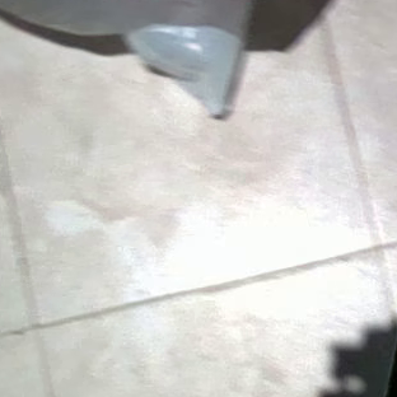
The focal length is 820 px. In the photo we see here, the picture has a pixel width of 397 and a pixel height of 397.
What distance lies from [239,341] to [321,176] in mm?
168

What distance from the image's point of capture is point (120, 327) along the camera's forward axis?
2.520 feet

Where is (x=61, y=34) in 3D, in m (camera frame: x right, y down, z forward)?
(-0.116, -0.148, 0.807)

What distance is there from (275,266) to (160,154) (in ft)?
0.475

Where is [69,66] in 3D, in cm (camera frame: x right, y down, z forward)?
(-10.9, -11.9, 80.3)

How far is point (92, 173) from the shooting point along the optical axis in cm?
78.8

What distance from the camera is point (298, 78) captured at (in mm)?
771

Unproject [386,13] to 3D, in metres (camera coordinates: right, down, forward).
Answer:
(0.177, -0.177, 0.767)

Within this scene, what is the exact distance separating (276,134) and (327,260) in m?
0.126

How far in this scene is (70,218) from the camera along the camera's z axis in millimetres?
785

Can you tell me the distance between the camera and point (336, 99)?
76.6 cm

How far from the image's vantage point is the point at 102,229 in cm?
78.1

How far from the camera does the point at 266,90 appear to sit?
775mm

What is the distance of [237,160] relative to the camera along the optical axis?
77.2 centimetres

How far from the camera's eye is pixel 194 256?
2.519 feet

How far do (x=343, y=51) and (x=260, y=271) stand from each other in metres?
0.220

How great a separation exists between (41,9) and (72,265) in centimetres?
22.0
